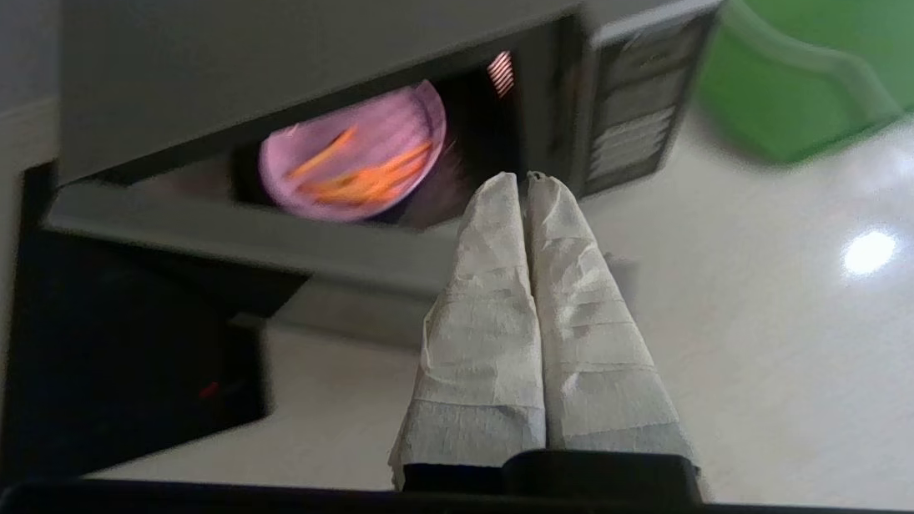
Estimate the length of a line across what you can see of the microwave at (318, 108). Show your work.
True span ≈ 48.5 cm
Endpoints: (60, 108), (684, 108)
Span in pixels = 684 - 60 = 624 px
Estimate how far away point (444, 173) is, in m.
0.593
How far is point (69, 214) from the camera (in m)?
0.355
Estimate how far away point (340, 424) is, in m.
0.550
